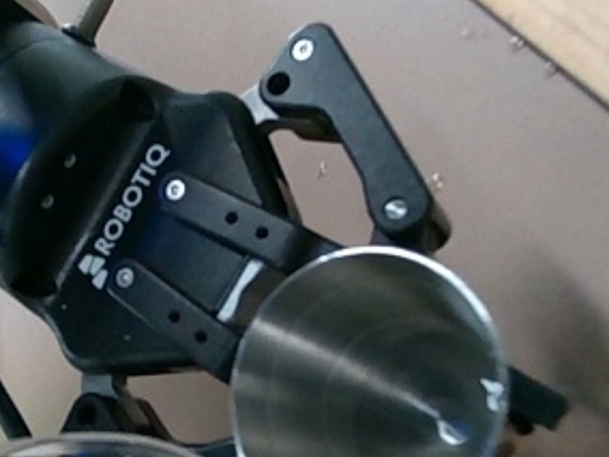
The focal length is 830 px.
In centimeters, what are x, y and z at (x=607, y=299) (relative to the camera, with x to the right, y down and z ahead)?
(8.8, 2.1, 26.0)

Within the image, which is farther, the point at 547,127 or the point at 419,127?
the point at 419,127

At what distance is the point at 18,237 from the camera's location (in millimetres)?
202

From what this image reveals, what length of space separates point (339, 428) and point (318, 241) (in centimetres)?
4.8

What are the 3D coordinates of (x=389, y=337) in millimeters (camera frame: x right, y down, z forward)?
(15, 20, 157)

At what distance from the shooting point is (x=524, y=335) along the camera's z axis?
0.276 m

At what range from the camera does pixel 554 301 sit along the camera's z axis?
27.3cm

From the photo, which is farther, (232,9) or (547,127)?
(232,9)

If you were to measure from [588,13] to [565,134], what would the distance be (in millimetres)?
38

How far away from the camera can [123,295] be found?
8.03 inches

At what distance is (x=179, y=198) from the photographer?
0.203 metres

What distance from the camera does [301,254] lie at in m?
0.188

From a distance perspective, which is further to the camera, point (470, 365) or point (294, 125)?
point (294, 125)

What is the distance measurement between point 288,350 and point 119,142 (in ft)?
0.287

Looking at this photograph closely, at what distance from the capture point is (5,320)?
63.6 cm

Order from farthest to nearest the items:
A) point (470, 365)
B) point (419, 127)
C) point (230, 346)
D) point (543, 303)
1. point (419, 127)
2. point (543, 303)
3. point (230, 346)
4. point (470, 365)

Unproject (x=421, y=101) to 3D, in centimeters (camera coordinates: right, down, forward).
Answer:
(4.6, -5.1, 35.5)

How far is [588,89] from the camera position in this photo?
296mm

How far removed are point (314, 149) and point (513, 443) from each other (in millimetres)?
183

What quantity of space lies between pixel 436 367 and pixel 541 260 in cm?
13.7

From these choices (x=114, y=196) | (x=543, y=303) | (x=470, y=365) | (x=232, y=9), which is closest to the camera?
(x=470, y=365)

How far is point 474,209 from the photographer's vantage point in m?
0.311

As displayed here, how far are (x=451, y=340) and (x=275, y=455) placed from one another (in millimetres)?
38
